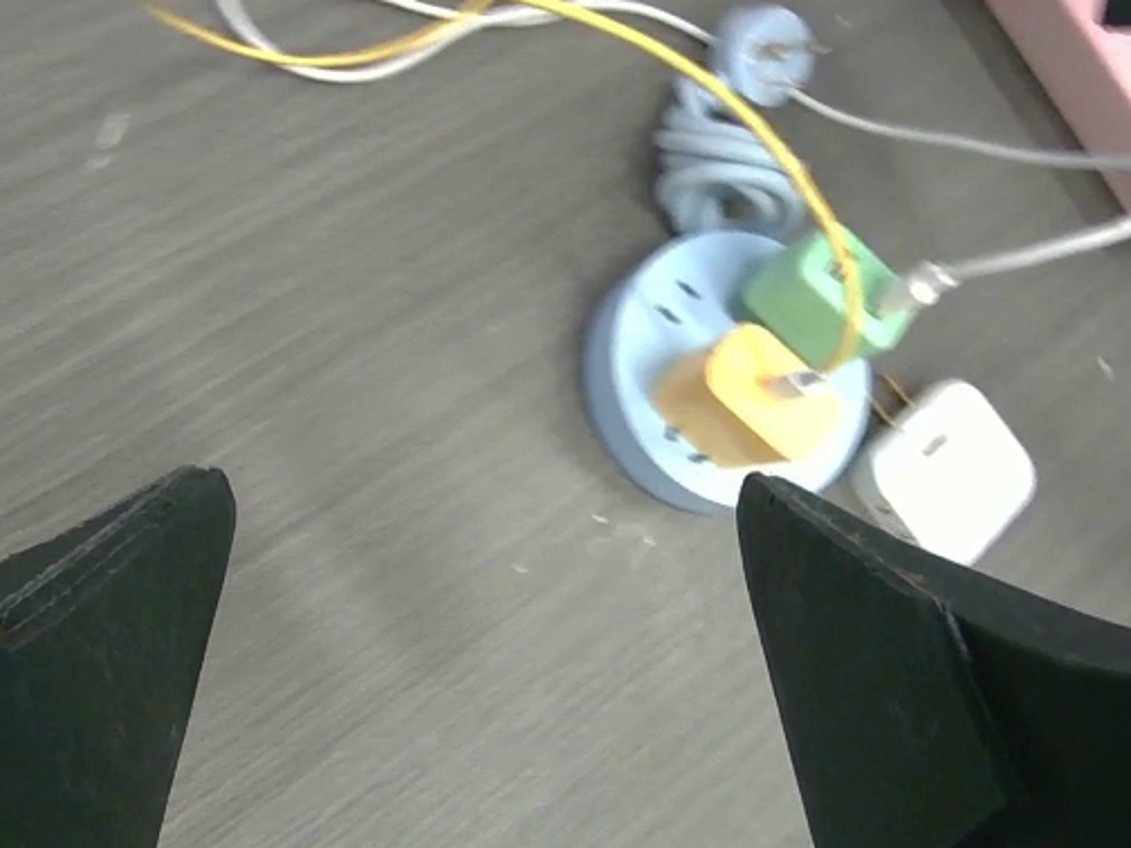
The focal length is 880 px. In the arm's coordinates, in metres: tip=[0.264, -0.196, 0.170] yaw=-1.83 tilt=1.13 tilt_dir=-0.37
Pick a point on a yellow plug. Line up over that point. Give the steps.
Yellow plug: at (728, 398)
Going straight down, the gripper lands at: (379, 538)
Gap right in the image ≈ 0.093 m
Gap up in the image ≈ 0.038 m
Image right, in the arm's axes = (cos(yaw), sin(yaw)) = (cos(-1.83), sin(-1.83)) = (-0.256, -0.967)
Image up, in the arm's axes = (-sin(yaw), cos(yaw)) = (0.967, -0.256)
Move = gap right × image right + gap up × image up = 0.093 × (-0.256, -0.967) + 0.038 × (0.967, -0.256) = (0.013, -0.100) m
Goal = tip + move = (0.264, -0.196) + (0.013, -0.100) = (0.277, -0.296) m
Length of the move = √(0.013² + (-0.100)²) = 0.101 m
Lined up to begin with (within 0.02 m)? 0.101 ≥ 0.02, so no
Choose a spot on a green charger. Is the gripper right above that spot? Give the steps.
Green charger: at (793, 295)
Going straight down, the gripper lands at: (379, 538)
Gap right in the image ≈ 0.122 m
Gap up in the image ≈ 0.075 m
Image right, in the arm's axes = (cos(yaw), sin(yaw)) = (cos(-1.83), sin(-1.83)) = (-0.256, -0.967)
Image up, in the arm's axes = (-sin(yaw), cos(yaw)) = (0.967, -0.256)
Move = gap right × image right + gap up × image up = 0.122 × (-0.256, -0.967) + 0.075 × (0.967, -0.256) = (0.041, -0.137) m
Goal = tip + move = (0.264, -0.196) + (0.041, -0.137) = (0.305, -0.333) m
Length of the move = √(0.041² + (-0.137)²) = 0.143 m
Lined up (within 0.02 m)? 0.143 ≥ 0.02, so no
